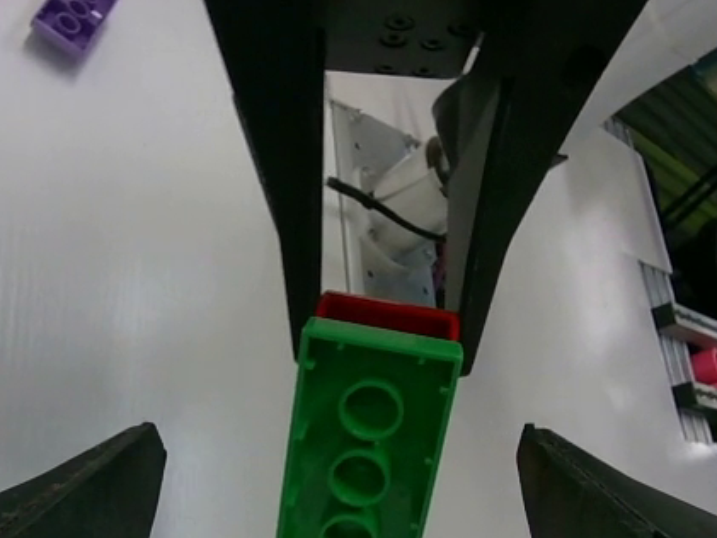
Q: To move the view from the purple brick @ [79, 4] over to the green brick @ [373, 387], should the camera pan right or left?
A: right
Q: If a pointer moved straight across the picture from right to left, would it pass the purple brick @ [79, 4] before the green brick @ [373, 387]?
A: no
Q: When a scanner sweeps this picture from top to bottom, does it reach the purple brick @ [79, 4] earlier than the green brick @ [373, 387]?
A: yes
